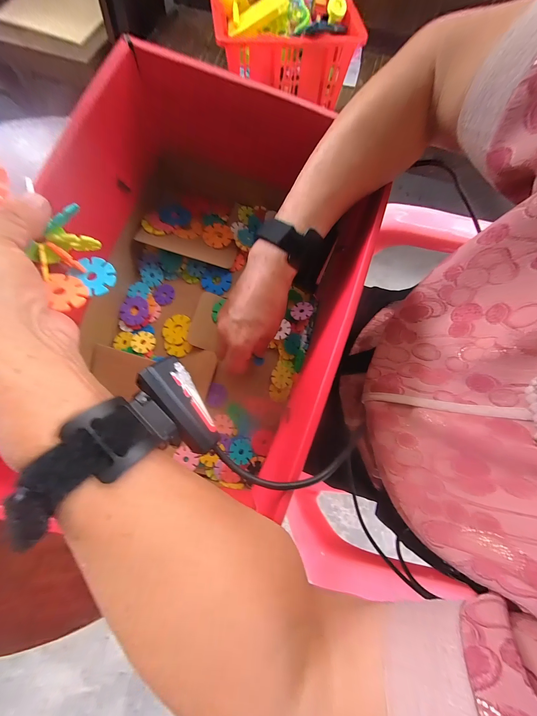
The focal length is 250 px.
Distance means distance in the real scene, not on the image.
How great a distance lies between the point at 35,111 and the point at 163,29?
675mm

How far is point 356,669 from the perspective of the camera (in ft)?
0.362

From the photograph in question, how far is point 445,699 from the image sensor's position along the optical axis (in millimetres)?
98

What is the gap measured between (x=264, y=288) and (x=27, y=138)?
590mm

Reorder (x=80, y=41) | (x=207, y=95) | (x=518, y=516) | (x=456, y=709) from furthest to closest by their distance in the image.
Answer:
(x=80, y=41)
(x=207, y=95)
(x=518, y=516)
(x=456, y=709)

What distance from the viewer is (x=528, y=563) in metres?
0.135

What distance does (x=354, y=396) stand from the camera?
377 millimetres

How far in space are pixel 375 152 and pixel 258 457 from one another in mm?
342

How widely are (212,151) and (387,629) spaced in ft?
1.527

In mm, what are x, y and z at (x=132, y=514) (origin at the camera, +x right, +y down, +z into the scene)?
(-62, 71, 114)

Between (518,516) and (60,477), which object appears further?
(518,516)

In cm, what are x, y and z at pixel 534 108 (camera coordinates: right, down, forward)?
(16.6, -15.6, 15.7)

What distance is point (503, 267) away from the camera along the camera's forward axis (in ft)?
0.616

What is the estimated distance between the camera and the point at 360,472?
43.5 centimetres

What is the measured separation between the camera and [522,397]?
0.582 feet

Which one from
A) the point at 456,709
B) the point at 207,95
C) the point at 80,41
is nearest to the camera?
the point at 456,709

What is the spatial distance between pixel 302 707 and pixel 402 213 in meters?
0.504

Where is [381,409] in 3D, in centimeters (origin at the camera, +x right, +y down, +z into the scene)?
(11.0, 5.0, 24.3)

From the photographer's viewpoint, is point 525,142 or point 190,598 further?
point 525,142

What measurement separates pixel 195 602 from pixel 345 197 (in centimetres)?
29.7

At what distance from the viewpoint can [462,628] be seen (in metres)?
0.114

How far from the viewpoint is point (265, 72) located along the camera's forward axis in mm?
610

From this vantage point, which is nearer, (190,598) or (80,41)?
(190,598)
